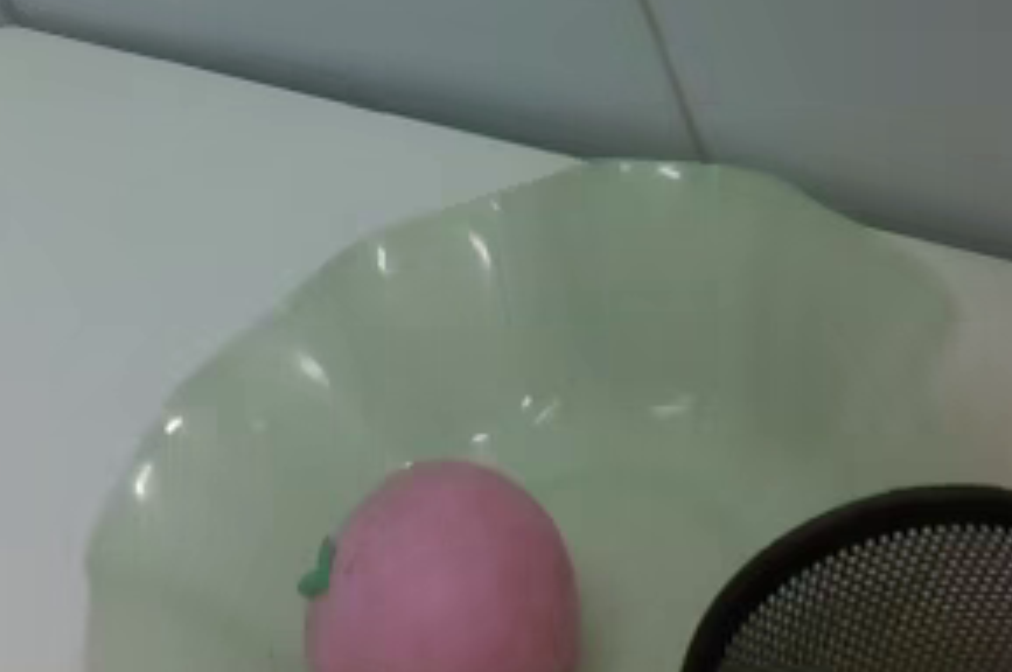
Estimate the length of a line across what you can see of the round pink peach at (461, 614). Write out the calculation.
Physical size ≈ 6.2 cm
Opposite edges: (309, 614), (576, 614)
Apparent size = 576 - 309 = 267 px
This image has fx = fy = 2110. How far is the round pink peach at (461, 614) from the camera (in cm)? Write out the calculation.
Distance = focal length × physical size / apparent size = 2110 × 6.2 / 267 = 49.0 cm
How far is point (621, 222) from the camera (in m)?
0.579
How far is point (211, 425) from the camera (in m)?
0.574
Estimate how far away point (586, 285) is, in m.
0.584
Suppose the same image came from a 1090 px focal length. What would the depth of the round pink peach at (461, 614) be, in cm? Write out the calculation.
Distance = focal length × physical size / apparent size = 1090 × 6.2 / 267 = 25.3 cm
